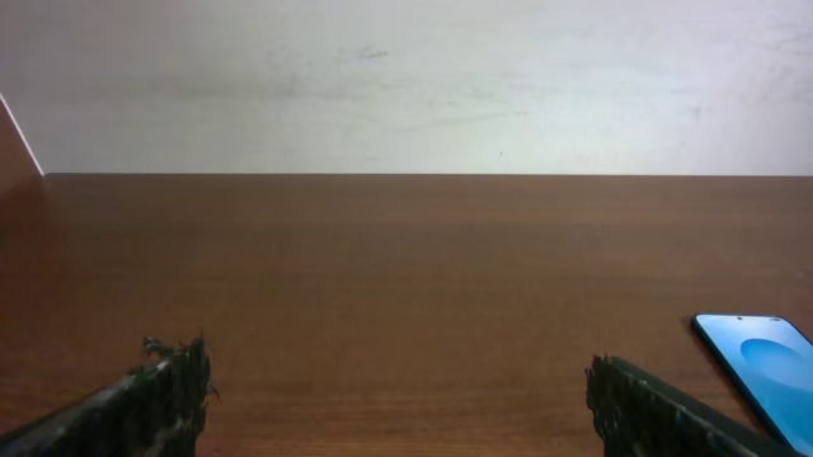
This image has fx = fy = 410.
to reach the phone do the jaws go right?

yes

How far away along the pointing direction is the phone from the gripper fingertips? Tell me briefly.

It's 6.9 inches.

